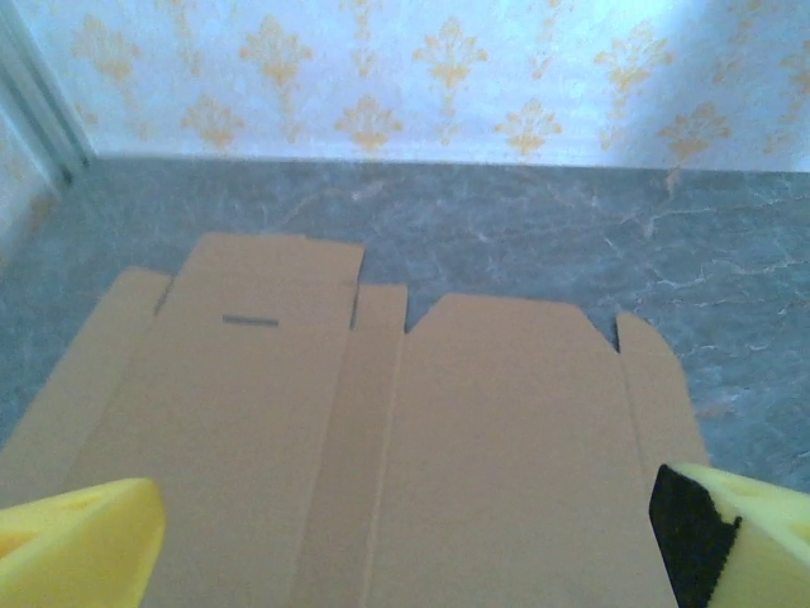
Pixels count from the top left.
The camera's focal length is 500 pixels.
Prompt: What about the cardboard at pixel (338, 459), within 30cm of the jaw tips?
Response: yes

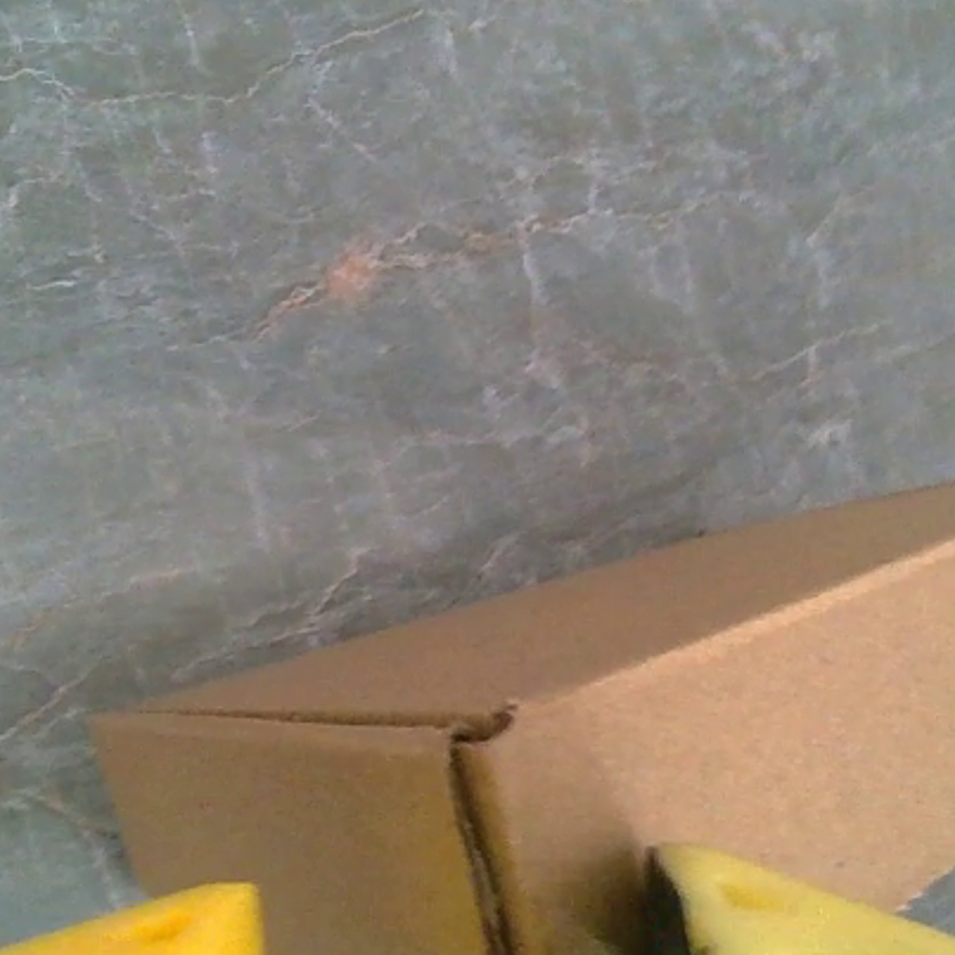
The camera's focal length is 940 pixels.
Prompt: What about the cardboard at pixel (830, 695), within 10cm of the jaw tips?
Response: yes

